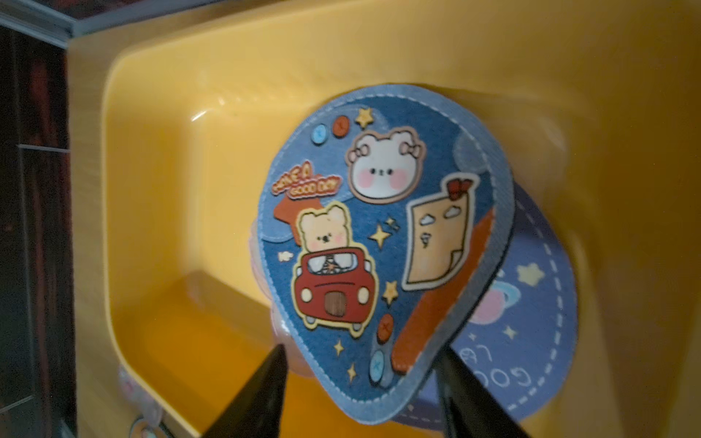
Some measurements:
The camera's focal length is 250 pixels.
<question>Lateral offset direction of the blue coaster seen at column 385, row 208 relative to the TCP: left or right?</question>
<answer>right</answer>
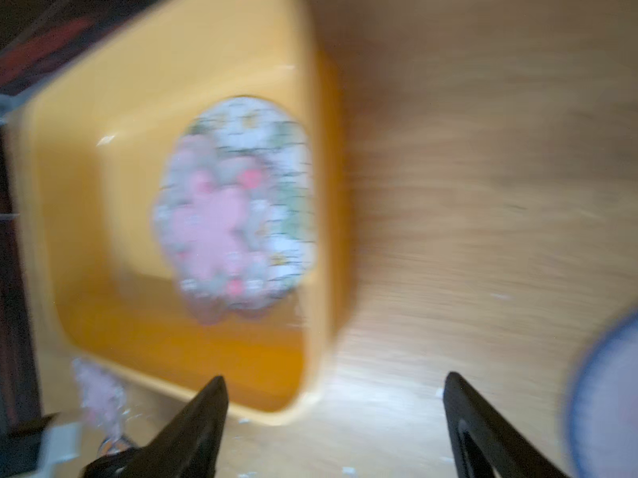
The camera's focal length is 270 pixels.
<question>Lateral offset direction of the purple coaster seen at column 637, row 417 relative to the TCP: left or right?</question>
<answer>right</answer>
